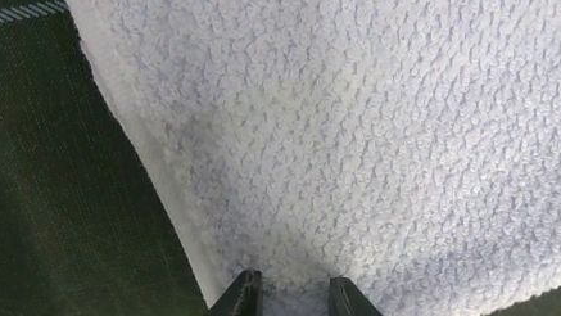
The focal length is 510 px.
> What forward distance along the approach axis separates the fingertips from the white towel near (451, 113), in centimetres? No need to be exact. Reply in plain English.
About 3 centimetres, forward only.
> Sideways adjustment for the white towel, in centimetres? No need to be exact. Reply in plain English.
4 centimetres right, more or less.
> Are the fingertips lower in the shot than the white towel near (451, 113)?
Yes.
